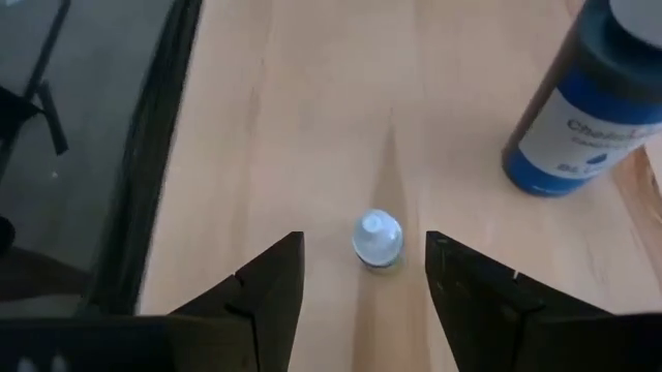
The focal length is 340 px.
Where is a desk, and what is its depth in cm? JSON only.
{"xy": [309, 123], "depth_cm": 17.8}
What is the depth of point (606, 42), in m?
0.079
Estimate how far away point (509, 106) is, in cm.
15.9
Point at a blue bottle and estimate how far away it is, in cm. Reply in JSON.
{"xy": [590, 98], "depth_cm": 8.9}
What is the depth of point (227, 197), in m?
0.172
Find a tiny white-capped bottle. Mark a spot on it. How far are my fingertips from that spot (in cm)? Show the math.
Where the fingertips would meet: pixel (369, 244), depth ~ 10.9 cm
Tiny white-capped bottle: pixel (377, 240), depth ~ 10.8 cm
Ahead = object depth - fingertip depth = 10.8 - 10.9 = -0.1 cm
Right of the fingertips ~ 0.2 cm
Down from the fingertips ~ -0.2 cm
Straight-line distance = sqrt(ahead**2 + right**2 + down**2) = sqrt((-0.1)**2 + 0.2**2 + (-0.2)**2) = 0.3 cm
